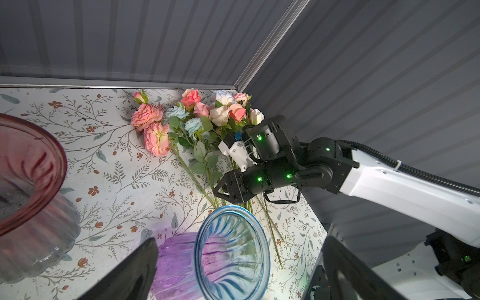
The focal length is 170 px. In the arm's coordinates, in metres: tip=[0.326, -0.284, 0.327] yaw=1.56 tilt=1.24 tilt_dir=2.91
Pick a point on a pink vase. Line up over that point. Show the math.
Pink vase: pixel (47, 244)
Where the gripper would land: (140, 286)
Gap right in the image ≈ -0.125 m
Gap up in the image ≈ 0.029 m
Image right, in the arm's axes = (cos(yaw), sin(yaw)) = (cos(1.56), sin(1.56)) = (0.011, 1.000)
Image up, in the arm's axes = (-sin(yaw), cos(yaw)) = (-1.000, 0.011)
Move = gap right · image right + gap up · image up = -0.125 · (0.011, 1.000) + 0.029 · (-1.000, 0.011) = (-0.030, -0.125) m
Target = tip + move = (0.326, -0.284) + (-0.030, -0.125) = (0.296, -0.409) m
Distance to move = √((-0.030)² + (-0.125)²) = 0.129 m
Lined up already (within 0.02 m)? 0.129 ≥ 0.02, so no
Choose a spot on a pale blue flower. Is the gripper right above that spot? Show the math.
Pale blue flower: pixel (194, 123)
Where the gripper would land: (140, 286)
Gap right in the image ≈ 0.010 m
Gap up in the image ≈ 0.338 m
Image right, in the arm's axes = (cos(yaw), sin(yaw)) = (cos(1.56), sin(1.56)) = (0.011, 1.000)
Image up, in the arm's axes = (-sin(yaw), cos(yaw)) = (-1.000, 0.011)
Move = gap right · image right + gap up · image up = 0.010 · (0.011, 1.000) + 0.338 · (-1.000, 0.011) = (-0.338, 0.014) m
Target = tip + move = (0.326, -0.284) + (-0.338, 0.014) = (-0.012, -0.270) m
Distance to move = √((-0.338)² + 0.014²) = 0.338 m
Lined up (within 0.02 m)? 0.338 ≥ 0.02, so no
